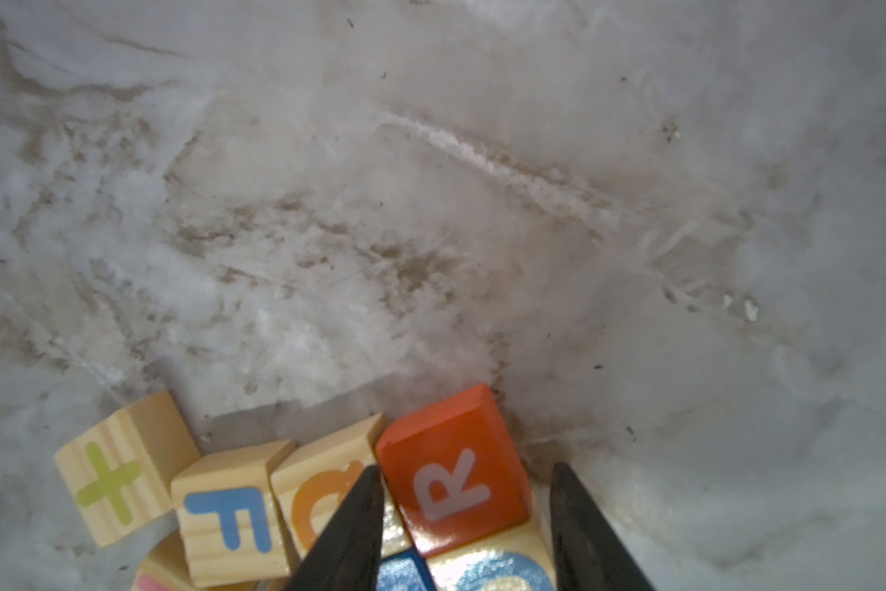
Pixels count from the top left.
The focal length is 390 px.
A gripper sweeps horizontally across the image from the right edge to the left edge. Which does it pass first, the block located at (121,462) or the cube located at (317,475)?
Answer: The cube
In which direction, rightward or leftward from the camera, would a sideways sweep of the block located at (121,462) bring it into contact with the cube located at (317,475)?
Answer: Rightward
